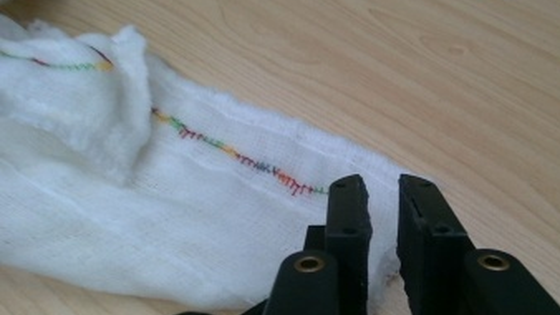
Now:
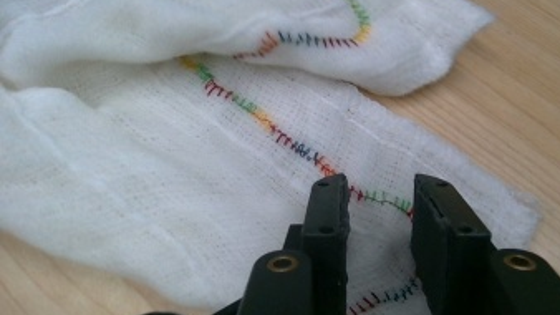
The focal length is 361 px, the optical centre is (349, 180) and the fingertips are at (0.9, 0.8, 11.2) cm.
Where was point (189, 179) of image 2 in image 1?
[185, 211]
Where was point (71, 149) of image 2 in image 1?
[90, 205]
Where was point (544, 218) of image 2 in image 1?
[474, 235]
